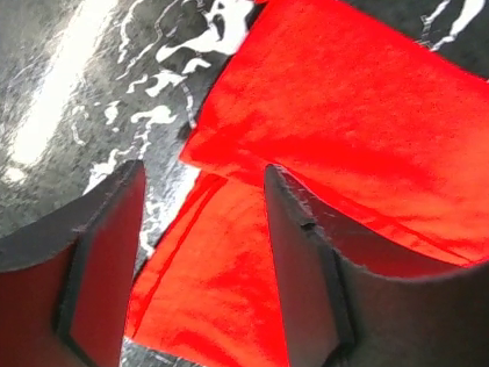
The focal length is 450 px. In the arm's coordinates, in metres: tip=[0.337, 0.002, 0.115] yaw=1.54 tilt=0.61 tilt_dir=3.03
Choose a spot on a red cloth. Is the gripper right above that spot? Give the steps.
Red cloth: at (423, 150)
Where the gripper would land: (195, 106)
Offset right in the picture: about 0.132 m
Offset up in the picture: about -0.025 m
Picture right, in the arm's axes = (cos(yaw), sin(yaw)) = (cos(1.54), sin(1.54)) = (0.031, 1.000)
Picture up, in the arm's axes = (-sin(yaw), cos(yaw)) = (-1.000, 0.031)
Move = offset right * picture right + offset up * picture up = 0.132 * (0.031, 1.000) + (-0.025) * (-1.000, 0.031) = (0.029, 0.131) m
Target = tip + move = (0.337, 0.002) + (0.029, 0.131) = (0.366, 0.133) m
Length of the move = sqrt(0.029^2 + 0.131^2) = 0.134 m
Lined up (within 0.02 m)? 0.134 >= 0.02, so no
